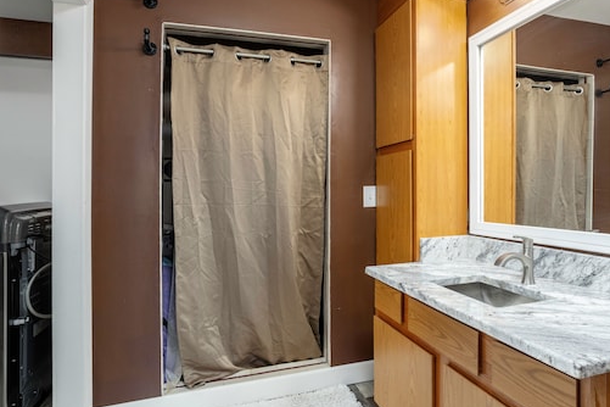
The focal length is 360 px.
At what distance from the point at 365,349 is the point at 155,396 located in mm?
1227

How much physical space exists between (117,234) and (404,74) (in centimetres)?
176

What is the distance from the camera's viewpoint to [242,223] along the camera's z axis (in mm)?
2162

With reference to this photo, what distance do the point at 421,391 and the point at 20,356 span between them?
203cm

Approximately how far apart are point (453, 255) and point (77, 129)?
199cm

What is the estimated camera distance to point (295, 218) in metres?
2.23

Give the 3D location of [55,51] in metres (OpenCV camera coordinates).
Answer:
(-1.18, -0.73, 1.75)

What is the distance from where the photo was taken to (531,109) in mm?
1595

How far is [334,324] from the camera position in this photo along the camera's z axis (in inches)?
88.9

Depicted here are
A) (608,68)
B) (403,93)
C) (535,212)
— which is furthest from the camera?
(403,93)

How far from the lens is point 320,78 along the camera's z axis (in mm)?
2207

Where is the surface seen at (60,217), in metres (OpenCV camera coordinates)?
(-1.15, 0.06, 1.78)

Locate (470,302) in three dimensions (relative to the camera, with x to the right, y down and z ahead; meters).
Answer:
(0.57, 0.34, 1.21)

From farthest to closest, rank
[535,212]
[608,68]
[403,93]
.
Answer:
[403,93], [535,212], [608,68]

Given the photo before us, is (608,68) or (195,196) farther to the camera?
(195,196)

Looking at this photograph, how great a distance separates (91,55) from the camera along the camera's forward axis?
1855 millimetres

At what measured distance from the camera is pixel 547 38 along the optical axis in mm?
1481

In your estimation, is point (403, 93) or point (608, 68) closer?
point (608, 68)

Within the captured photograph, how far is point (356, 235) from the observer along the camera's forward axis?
7.44 ft

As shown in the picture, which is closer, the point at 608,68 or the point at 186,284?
the point at 608,68

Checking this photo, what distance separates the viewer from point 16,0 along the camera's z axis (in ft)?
7.88

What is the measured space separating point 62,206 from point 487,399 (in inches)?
76.2

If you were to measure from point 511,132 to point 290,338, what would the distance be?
1.72m
